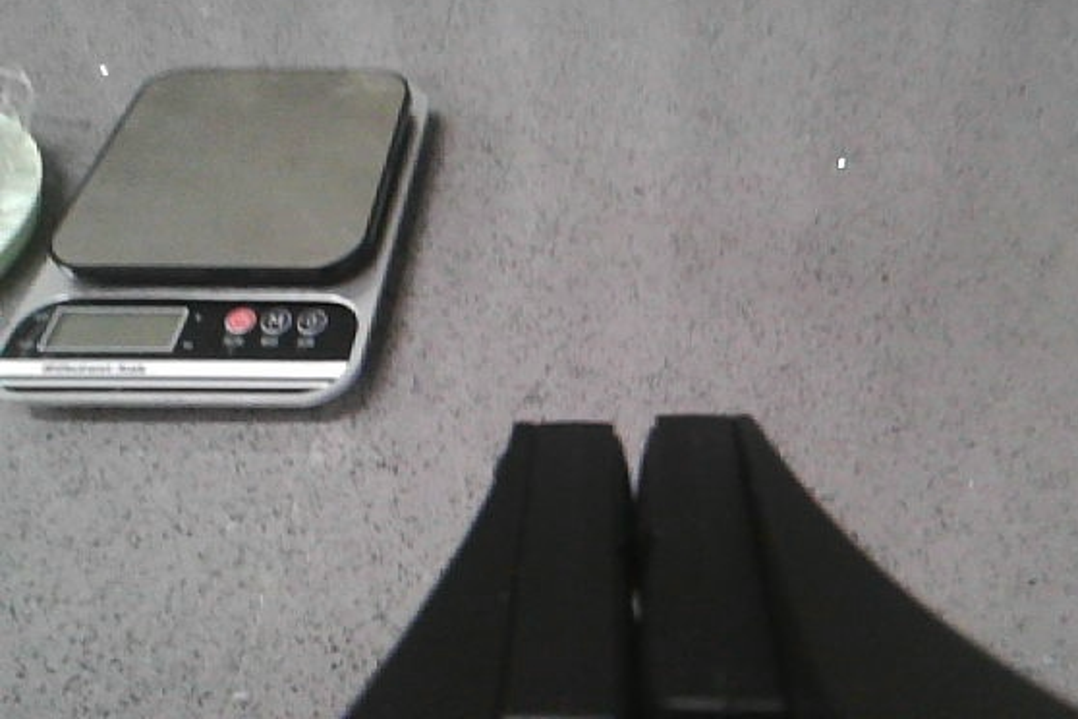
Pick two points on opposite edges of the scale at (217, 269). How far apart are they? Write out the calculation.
True size ~ 14.2 cm
Edges: (54, 236), (396, 239)
Size in the image = sqrt((396 - 54)**2 + (239 - 236)**2) = 342 px
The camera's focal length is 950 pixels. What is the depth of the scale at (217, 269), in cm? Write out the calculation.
Depth = focal length * true size / size in the image = 950 * 14.2 / 342 = 39.4 cm
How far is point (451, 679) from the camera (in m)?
0.07
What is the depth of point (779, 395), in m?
0.39
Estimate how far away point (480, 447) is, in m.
0.37
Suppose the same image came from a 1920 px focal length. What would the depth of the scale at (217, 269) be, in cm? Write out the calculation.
Depth = focal length * true size / size in the image = 1920 * 14.2 / 342 = 79.7 cm
